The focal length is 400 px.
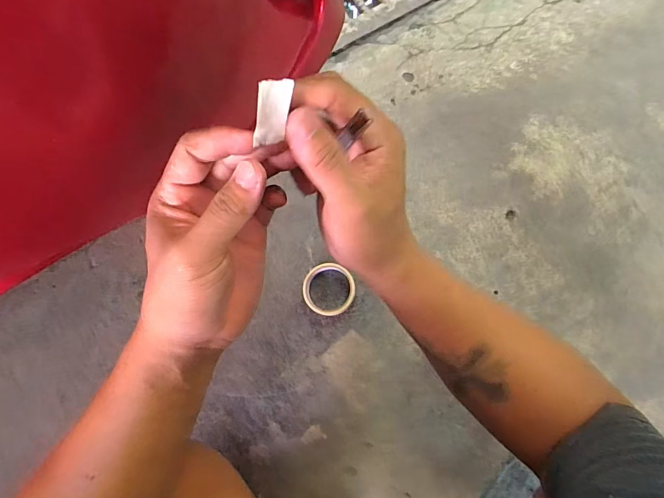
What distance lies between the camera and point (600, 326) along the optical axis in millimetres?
713

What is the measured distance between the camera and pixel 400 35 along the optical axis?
862 millimetres

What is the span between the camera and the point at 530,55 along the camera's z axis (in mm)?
821

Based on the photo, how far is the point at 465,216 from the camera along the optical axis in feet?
2.462

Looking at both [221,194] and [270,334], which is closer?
[221,194]

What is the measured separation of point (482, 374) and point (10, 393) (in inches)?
33.05

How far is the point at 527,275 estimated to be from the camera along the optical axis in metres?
0.731

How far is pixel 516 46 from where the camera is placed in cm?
82.9

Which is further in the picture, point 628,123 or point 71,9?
point 628,123

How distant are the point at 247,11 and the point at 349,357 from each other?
56.4 cm

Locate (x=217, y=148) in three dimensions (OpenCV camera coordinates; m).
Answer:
(-0.066, -0.058, 0.230)

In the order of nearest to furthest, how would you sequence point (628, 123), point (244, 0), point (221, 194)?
point (221, 194) → point (244, 0) → point (628, 123)

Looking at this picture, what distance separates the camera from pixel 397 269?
28.0 cm

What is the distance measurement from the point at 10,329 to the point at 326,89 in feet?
2.714

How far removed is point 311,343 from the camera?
0.716 meters

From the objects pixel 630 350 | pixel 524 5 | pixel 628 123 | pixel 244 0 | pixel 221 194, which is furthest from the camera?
pixel 524 5

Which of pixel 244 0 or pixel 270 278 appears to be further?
pixel 270 278

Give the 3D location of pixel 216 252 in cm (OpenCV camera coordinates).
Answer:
(-6.3, 0.2, 22.0)

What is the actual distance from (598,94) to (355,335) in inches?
26.32

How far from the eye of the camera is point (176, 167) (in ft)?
0.788

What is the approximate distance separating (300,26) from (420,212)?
0.484 m

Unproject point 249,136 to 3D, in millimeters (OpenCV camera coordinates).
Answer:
(-46, -62, 221)

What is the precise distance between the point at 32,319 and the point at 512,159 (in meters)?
0.957
